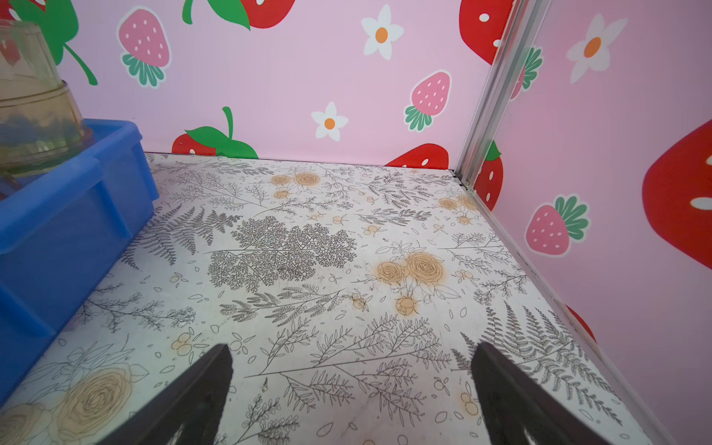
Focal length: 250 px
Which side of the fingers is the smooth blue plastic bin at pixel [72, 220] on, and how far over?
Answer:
8.5 inches left
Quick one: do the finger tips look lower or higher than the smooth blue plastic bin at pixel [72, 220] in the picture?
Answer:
lower
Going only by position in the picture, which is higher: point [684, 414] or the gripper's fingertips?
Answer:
the gripper's fingertips
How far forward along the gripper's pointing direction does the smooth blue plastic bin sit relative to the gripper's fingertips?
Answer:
4.5 inches
